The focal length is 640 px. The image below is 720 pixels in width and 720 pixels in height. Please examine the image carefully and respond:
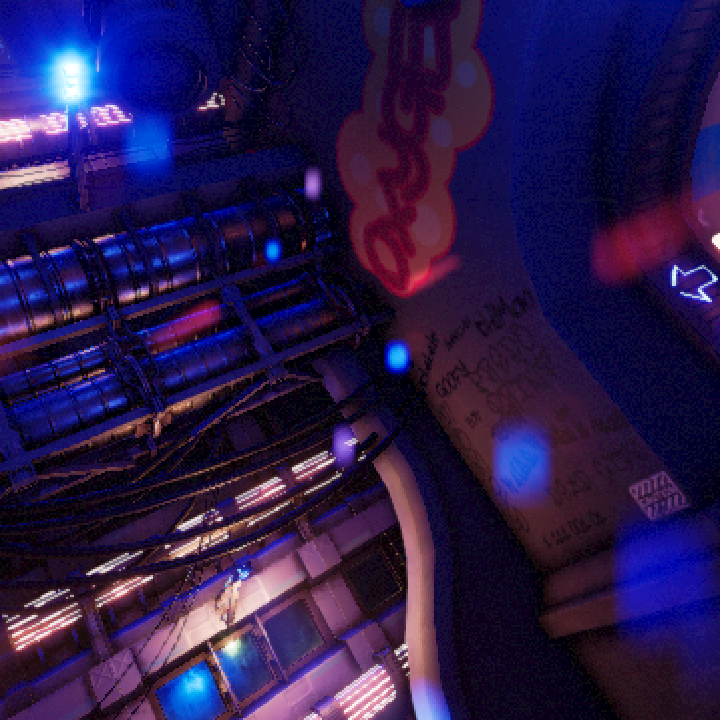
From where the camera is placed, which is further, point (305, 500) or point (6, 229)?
point (305, 500)

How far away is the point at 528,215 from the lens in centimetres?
1134

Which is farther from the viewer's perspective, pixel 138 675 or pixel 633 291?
pixel 138 675

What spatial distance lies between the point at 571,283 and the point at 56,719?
1287cm

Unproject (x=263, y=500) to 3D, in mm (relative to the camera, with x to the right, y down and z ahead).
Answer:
(-2353, 3277, 15578)

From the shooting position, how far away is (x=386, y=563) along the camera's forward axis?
17.2 m

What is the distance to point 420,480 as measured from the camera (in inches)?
551

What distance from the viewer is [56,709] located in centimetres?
1283

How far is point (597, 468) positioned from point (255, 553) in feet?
27.4

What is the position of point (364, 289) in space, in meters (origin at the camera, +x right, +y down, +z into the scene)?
(0.09, -1.78, 15.41)

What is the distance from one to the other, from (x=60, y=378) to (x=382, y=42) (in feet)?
30.7

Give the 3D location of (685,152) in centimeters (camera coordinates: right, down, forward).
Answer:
(664, -432, 1306)

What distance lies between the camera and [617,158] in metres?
12.0

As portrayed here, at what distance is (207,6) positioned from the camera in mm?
14134

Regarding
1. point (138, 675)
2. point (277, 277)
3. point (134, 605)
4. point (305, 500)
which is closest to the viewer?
point (138, 675)

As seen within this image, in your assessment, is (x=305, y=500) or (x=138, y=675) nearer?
(x=138, y=675)

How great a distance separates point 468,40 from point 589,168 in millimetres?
3509

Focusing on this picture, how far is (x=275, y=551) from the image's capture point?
15.9 m

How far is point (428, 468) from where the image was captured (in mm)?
14203

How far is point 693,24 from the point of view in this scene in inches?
443

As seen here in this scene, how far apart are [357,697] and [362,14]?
46.4 ft

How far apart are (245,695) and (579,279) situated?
11.4m

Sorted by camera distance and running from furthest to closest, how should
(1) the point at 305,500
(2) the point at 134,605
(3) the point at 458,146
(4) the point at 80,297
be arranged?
(1) the point at 305,500, (2) the point at 134,605, (4) the point at 80,297, (3) the point at 458,146
